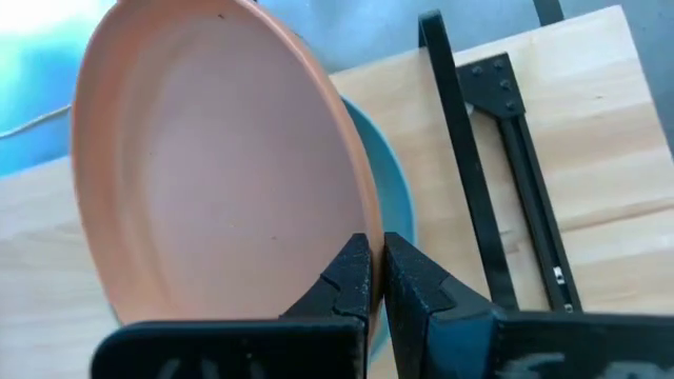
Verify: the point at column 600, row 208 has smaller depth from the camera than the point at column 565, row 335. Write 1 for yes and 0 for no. 0
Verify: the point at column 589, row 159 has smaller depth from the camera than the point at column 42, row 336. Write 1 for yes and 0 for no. 0
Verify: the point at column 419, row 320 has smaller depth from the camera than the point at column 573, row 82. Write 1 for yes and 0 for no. 1
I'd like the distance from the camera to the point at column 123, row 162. approx. 16.6 cm
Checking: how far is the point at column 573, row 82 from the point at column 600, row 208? approx. 12.3 cm
